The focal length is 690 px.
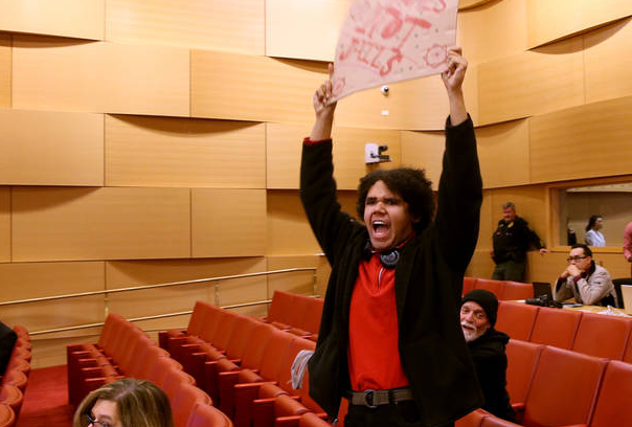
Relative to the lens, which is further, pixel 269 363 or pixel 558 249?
pixel 558 249

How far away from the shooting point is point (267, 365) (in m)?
3.67

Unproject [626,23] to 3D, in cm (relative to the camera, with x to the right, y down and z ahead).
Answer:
(296, -181, 659)

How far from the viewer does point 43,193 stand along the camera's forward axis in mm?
6781

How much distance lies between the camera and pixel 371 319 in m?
1.43

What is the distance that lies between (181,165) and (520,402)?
5212mm

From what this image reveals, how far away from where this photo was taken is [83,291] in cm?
683

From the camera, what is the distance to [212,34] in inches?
296

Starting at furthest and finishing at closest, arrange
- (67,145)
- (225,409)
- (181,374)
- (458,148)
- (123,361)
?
(67,145) > (123,361) > (225,409) > (181,374) > (458,148)

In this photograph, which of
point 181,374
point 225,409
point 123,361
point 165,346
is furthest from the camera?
point 165,346

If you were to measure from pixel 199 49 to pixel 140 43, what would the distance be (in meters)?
0.60

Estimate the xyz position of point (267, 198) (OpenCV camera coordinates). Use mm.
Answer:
(-540, -165, 7755)

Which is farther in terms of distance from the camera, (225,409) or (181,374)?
(225,409)

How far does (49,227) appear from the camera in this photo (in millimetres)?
6785

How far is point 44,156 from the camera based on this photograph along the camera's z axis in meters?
6.72

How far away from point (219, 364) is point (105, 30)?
4521mm

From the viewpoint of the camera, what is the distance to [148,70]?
7.17 metres

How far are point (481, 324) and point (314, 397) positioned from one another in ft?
3.52

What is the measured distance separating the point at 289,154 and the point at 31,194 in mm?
2682

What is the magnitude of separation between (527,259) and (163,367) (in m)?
5.34

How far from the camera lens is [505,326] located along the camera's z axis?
4436 mm

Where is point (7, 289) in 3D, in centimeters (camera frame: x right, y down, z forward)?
(-288, 72, 655)

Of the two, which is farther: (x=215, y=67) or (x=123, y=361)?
(x=215, y=67)
